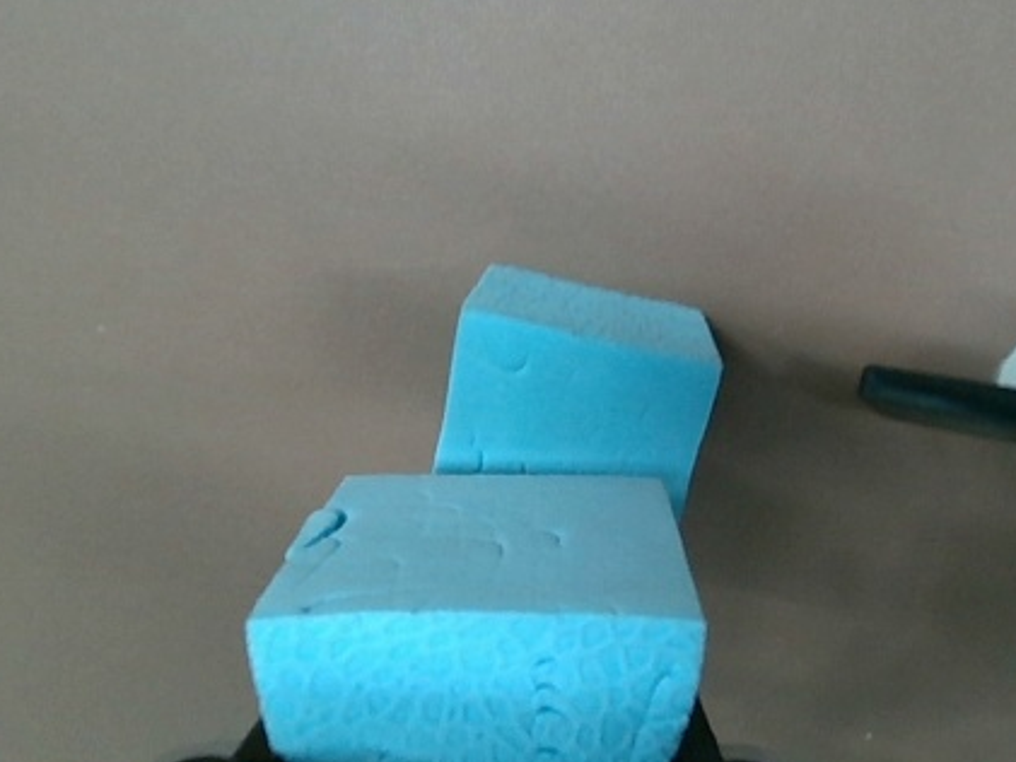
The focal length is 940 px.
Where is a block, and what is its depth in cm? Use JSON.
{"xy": [479, 647], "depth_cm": 12.0}
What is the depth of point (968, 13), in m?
0.234
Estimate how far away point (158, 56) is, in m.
0.247
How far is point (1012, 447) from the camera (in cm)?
26.1
